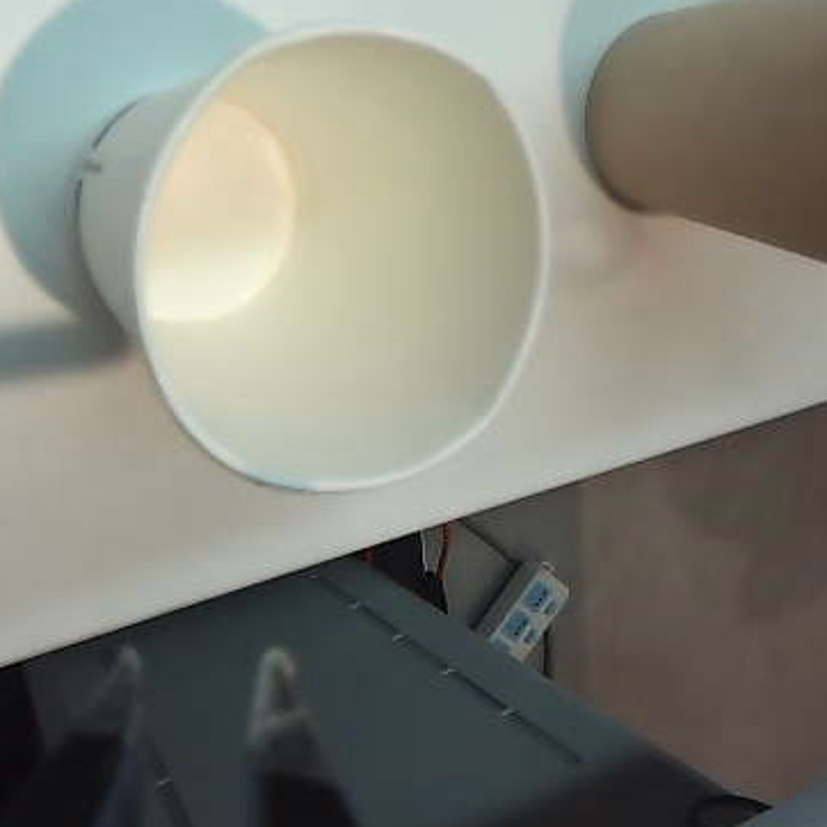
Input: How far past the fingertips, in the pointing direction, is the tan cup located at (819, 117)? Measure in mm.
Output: approx. 132 mm
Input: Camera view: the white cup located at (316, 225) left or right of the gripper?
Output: right
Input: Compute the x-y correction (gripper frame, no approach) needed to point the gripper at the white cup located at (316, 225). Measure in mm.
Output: right 11 mm / down 25 mm
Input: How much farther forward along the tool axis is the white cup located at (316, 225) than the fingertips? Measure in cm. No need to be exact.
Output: approx. 16 cm
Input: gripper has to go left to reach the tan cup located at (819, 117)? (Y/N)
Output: N
